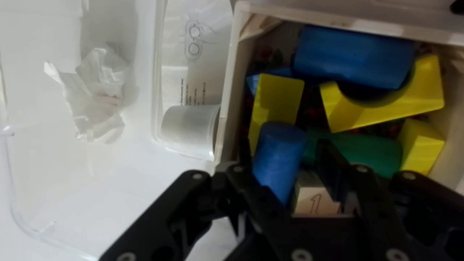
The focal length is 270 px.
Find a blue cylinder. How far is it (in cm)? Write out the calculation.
Pixel: (282, 140)
Edges: (255, 154), (298, 168)
Apparent size = √((298 − 255)² + (168 − 154)²) = 45 px
Real size ≈ 2.8 cm
Depth = focal length × real size / apparent size = 270 × 2.8 / 45 = 16.8 cm
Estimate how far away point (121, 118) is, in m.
0.253
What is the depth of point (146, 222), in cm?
9.0
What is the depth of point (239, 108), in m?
0.181
